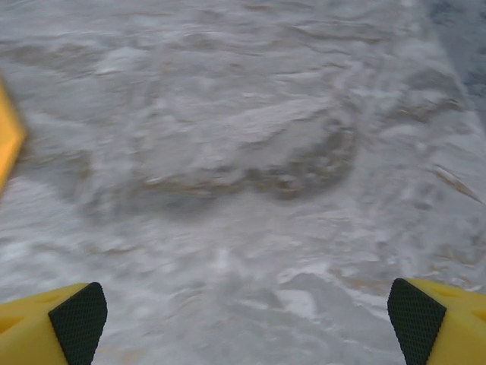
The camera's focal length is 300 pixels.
- How far must I push the gripper forward so the fingertips line up with the paper plane near (7,141), in mm? Digits only.
= 185
- Need the left-right offset of the paper plane near (7,141) wrt the fingertips. [mm] Digits only. Positive means right.
= -212
